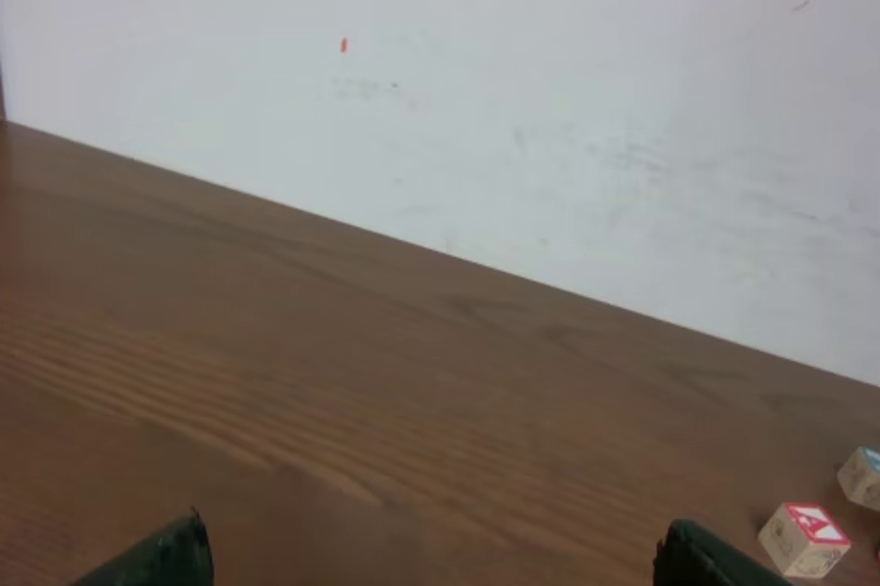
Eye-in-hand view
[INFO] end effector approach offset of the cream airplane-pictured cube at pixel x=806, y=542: 17.8cm
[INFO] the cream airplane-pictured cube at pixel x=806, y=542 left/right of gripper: right
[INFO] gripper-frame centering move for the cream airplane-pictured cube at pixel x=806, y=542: 20.7cm to the right and 17.7cm down
